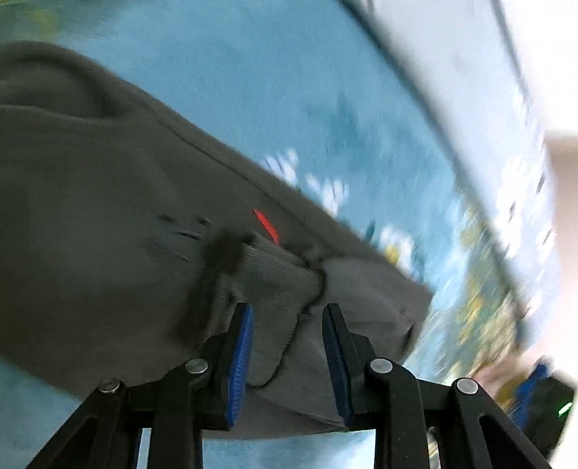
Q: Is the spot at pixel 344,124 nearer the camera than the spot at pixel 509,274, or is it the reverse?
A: spot at pixel 344,124
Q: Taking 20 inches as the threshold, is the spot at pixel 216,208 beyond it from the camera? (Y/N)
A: N
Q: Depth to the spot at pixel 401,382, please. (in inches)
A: 2.7
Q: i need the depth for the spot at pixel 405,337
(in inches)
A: 11.4
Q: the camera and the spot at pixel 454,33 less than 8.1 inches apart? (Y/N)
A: N
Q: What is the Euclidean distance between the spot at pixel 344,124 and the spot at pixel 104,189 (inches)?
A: 8.6
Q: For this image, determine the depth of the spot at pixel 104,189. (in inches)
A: 6.2
